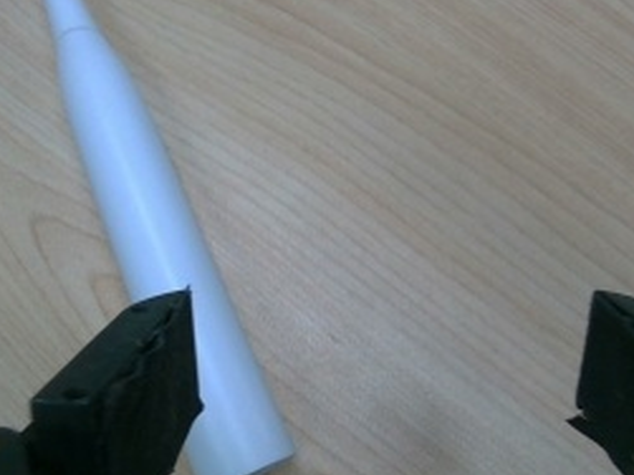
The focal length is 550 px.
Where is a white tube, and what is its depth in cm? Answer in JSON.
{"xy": [238, 440], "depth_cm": 13.0}
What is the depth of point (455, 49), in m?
0.20
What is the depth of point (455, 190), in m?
0.18
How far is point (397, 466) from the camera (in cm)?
15.3
